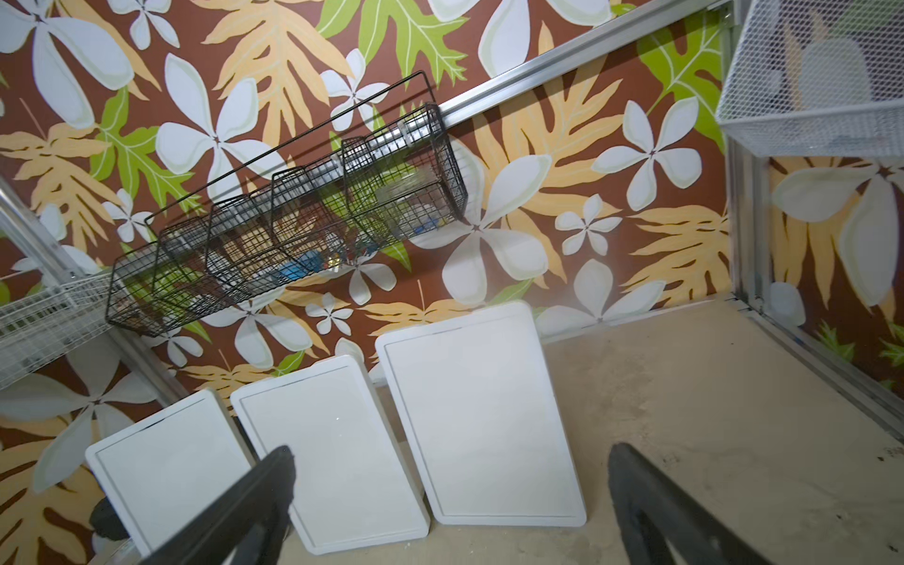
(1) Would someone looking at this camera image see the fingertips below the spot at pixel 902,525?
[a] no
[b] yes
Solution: [a]
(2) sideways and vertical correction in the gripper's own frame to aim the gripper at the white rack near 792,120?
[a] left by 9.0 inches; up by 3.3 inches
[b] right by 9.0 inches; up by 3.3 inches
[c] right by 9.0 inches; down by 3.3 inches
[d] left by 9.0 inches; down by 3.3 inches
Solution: [b]
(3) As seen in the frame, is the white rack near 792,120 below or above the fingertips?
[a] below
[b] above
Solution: [b]
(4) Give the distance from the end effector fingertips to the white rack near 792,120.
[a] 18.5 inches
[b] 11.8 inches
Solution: [b]
